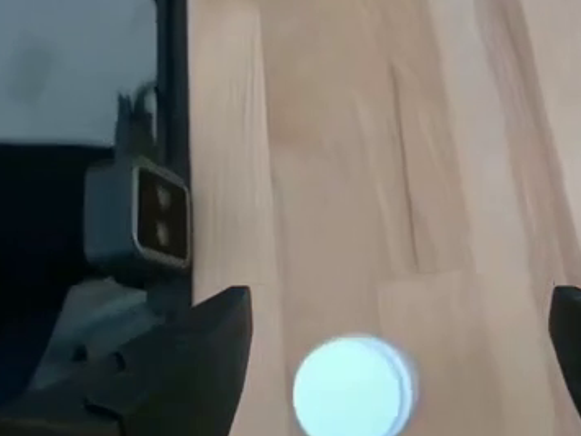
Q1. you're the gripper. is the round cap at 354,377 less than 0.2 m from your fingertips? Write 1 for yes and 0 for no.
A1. 1

